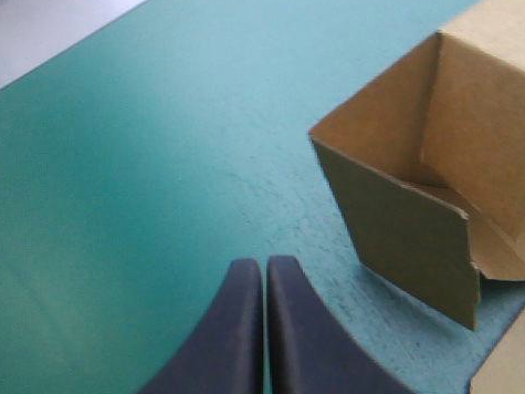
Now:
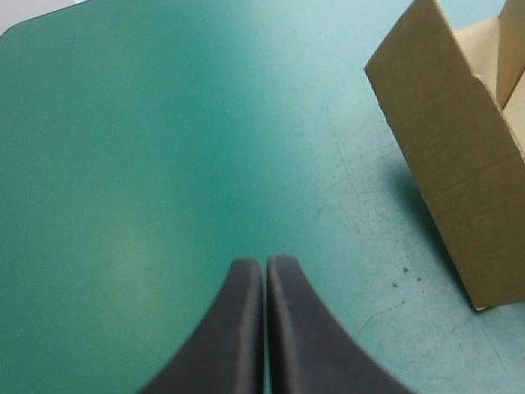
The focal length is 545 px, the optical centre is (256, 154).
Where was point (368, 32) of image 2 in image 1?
[208, 123]
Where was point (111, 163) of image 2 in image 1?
out of view
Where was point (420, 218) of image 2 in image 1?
hidden
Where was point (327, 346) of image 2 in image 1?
on the gripper
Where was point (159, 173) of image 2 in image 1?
[52, 329]
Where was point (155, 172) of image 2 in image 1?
[48, 328]
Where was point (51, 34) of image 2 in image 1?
out of view
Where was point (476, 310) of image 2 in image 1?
hidden
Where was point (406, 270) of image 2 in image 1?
hidden
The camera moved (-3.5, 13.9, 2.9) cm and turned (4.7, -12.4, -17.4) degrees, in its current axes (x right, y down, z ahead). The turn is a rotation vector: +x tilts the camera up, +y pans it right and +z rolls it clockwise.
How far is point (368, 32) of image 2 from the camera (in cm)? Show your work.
Match in image 1: (208, 123)
Lens distortion: small
With the camera's turn undone = (208, 123) rotated by (-4.7, 12.4, 17.4) degrees = (329, 172)
Disparity in y = 172 - 32 = 140 px
Pixels from centre = 172 - 154 = 18 px
Depth = (focal length × move down - pixels from centre × move ahead) / disparity = (545 × 13.9 - 18 × 2.9) / 140 = (7575.5 - 52.2) / 140 = 7523.3 / 140 = 53.7 cm
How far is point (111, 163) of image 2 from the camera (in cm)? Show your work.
Match in image 1: out of view, so can't triangulate
Depth ≈ 52.1 cm
